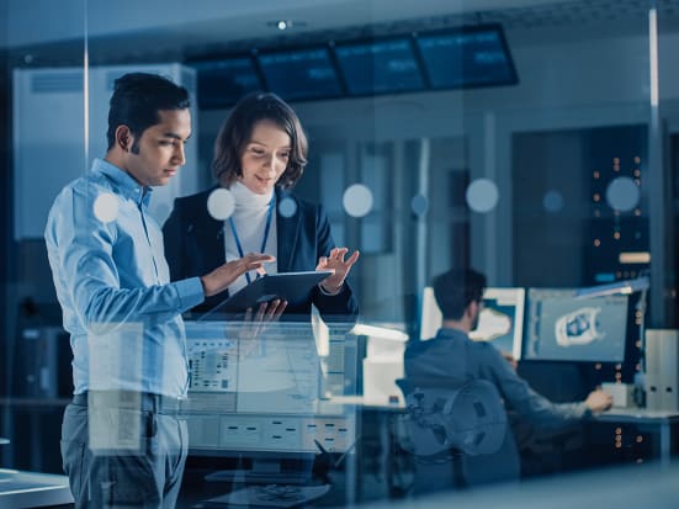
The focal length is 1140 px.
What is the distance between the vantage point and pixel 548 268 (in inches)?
238

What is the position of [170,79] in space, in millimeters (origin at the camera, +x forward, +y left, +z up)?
(3809, 567, 588)

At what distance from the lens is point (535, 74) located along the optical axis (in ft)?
19.6

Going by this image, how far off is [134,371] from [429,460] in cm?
159

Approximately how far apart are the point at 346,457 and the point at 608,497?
1456mm

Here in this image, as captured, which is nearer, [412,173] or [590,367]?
[590,367]

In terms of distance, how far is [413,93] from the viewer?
5842 millimetres

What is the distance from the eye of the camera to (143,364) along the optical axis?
3359 mm

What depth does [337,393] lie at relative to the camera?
137 inches

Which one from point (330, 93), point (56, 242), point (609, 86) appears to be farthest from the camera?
point (609, 86)

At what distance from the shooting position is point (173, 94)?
3.62m

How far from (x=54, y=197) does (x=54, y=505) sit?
100 centimetres

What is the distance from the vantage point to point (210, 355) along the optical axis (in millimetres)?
3413

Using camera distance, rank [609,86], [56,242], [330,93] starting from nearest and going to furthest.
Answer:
[56,242] → [330,93] → [609,86]

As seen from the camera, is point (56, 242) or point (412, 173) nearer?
point (56, 242)

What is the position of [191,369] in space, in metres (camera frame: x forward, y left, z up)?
(3.38, 0.44, -0.34)

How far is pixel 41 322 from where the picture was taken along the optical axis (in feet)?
21.7

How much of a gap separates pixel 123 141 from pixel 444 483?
1.87 metres

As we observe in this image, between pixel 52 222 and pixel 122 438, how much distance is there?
0.69 m

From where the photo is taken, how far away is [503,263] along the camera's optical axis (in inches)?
243

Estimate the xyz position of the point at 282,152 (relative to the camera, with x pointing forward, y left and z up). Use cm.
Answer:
(361, 18, 33)

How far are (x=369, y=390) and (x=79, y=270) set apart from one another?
1949 mm

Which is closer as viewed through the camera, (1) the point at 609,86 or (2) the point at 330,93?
(2) the point at 330,93
